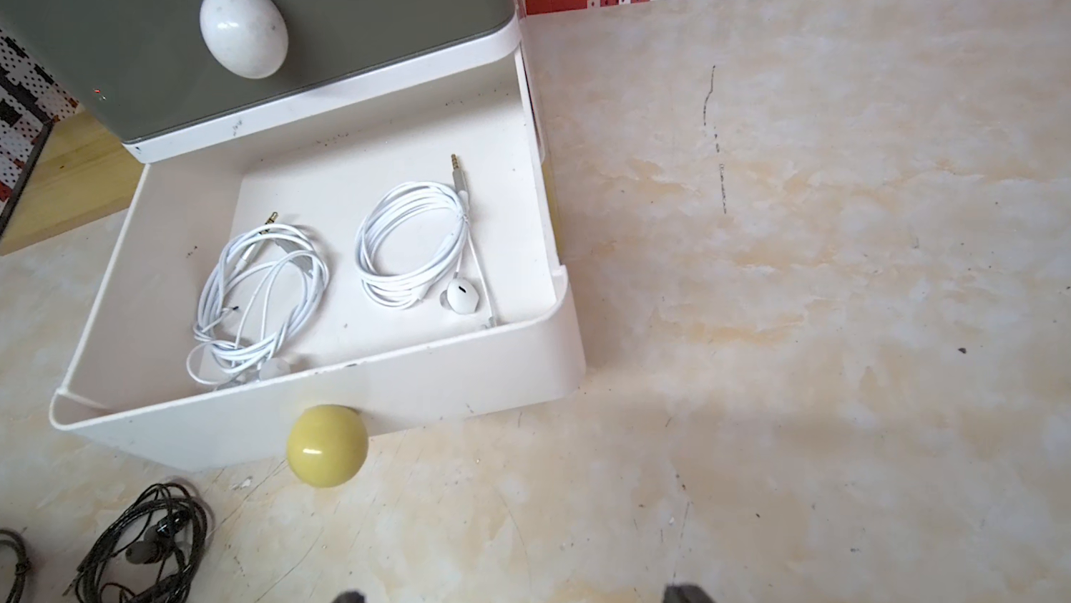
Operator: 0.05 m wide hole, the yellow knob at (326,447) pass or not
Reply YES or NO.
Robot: YES
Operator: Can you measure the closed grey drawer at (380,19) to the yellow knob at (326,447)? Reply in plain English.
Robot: Roughly 0.158 m in a straight line.
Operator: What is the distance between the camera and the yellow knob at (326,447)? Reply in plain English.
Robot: About 0.172 m from the camera.
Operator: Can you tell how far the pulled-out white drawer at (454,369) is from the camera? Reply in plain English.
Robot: Somewhere near 0.169 m.
